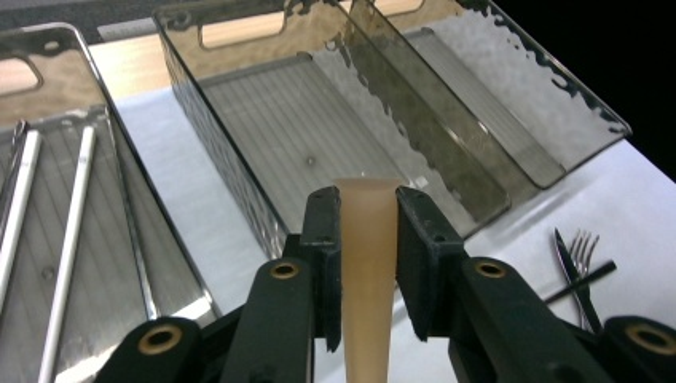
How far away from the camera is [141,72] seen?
0.336m

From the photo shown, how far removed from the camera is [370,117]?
1.124ft

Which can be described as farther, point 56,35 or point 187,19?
point 187,19

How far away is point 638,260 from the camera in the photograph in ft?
1.127

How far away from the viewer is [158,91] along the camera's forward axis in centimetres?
31.4

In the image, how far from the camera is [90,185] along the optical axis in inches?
10.06

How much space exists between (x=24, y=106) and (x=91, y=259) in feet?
0.437

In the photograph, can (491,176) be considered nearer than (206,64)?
Yes

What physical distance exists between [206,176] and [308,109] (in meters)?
0.121

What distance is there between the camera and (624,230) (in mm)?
359

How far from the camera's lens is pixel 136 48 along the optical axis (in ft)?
1.164

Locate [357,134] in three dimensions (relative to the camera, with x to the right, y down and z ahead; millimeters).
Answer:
(20, -56, 340)

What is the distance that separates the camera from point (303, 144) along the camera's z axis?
0.321m

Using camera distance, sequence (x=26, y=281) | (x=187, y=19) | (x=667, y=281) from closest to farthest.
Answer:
1. (x=26, y=281)
2. (x=187, y=19)
3. (x=667, y=281)

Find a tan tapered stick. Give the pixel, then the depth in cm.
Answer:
(367,270), 8.4 cm

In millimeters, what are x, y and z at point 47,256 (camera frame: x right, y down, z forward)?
(-192, 42, 227)

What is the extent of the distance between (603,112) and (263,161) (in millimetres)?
326

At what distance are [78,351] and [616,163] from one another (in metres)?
0.545

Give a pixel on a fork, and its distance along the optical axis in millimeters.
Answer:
(584, 246), 336 millimeters
